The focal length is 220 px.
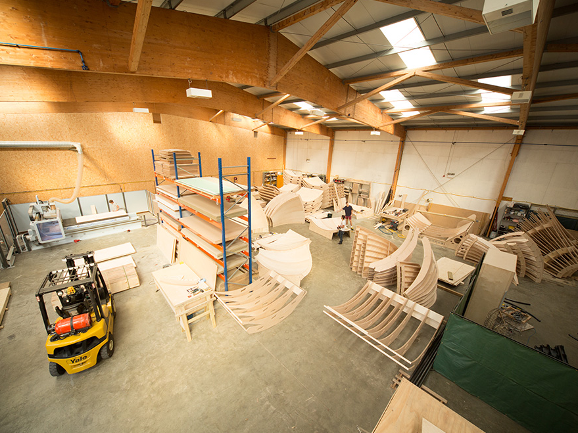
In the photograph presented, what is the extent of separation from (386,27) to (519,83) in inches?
183

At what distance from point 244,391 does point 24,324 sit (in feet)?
17.8

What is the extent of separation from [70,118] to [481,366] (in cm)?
1500

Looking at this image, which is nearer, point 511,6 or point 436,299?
point 511,6

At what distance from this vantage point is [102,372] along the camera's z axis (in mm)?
3892

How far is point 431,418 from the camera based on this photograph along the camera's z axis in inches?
100

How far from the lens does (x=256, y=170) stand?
17.9 m

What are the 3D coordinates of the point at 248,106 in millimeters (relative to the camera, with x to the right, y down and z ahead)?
(-2131, -5737, 11321)

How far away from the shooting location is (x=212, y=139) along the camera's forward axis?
14117 mm

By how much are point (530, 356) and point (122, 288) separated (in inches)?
335

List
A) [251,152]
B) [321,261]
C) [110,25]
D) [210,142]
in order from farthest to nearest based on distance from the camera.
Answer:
[251,152], [210,142], [321,261], [110,25]

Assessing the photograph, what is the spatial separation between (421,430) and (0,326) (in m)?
8.15

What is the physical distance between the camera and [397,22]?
170 inches

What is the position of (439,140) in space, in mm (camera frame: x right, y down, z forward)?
(8551, -4380, 13068)

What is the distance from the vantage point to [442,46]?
5.02 metres

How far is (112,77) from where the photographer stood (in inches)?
320

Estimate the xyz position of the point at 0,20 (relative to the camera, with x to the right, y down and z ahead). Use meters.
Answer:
(-4.77, -3.25, 3.40)

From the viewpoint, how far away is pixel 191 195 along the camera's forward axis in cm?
673

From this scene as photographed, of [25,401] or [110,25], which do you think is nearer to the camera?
[25,401]

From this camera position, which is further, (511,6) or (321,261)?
(321,261)

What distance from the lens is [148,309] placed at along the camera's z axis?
17.6 feet

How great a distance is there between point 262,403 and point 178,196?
19.5 feet

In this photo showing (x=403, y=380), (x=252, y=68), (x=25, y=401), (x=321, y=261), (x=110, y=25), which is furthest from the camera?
(x=321, y=261)
